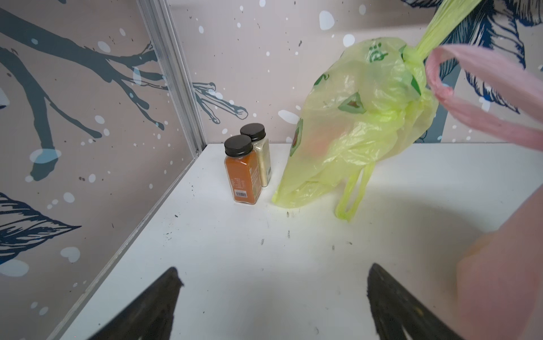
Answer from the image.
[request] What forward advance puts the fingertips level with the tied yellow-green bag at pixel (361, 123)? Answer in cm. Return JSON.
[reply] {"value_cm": 16.7}
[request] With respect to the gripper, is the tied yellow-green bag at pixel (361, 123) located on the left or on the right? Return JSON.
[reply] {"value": "right"}
